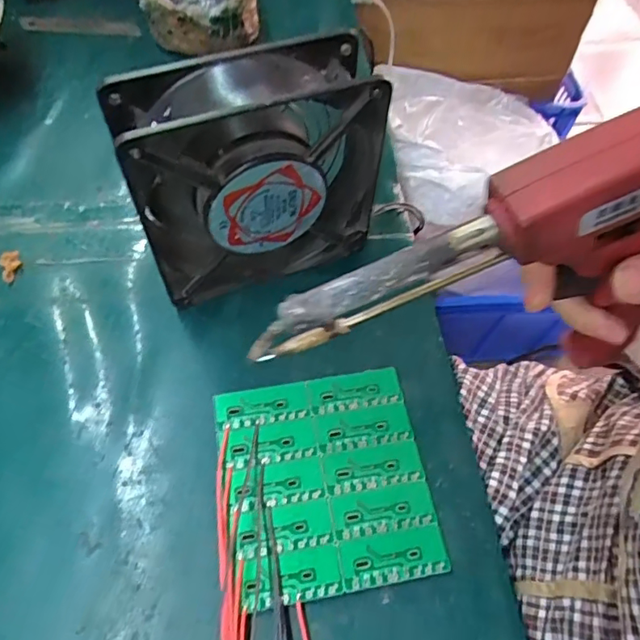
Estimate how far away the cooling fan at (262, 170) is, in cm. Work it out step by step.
Edge pixels: (121, 171), (392, 87)
True size ≈ 14.5 cm
Size in pixels = √((392 − 121)² + (171 − 87)²) = 284 px
Focal length ≈ 530 px
Distance = focal length × true size ÷ size in pixels = 530 × 14.5 ÷ 284 = 27.1 cm
